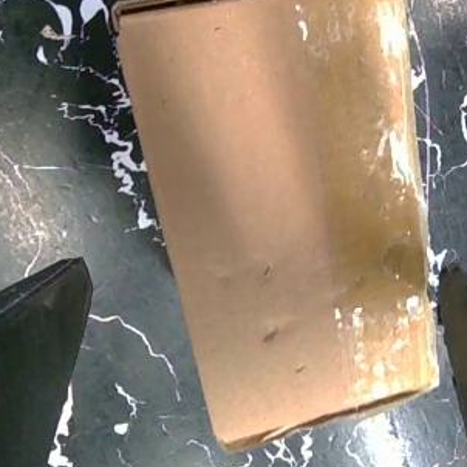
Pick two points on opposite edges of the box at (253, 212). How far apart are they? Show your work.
Actual size ≈ 6.1 cm
Edges: (163, 228), (420, 184)
Apparent size = √((420 - 163)² + (228 - 184)²) = 261 px
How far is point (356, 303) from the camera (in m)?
0.15
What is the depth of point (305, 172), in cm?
13.5
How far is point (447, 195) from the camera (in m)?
0.26
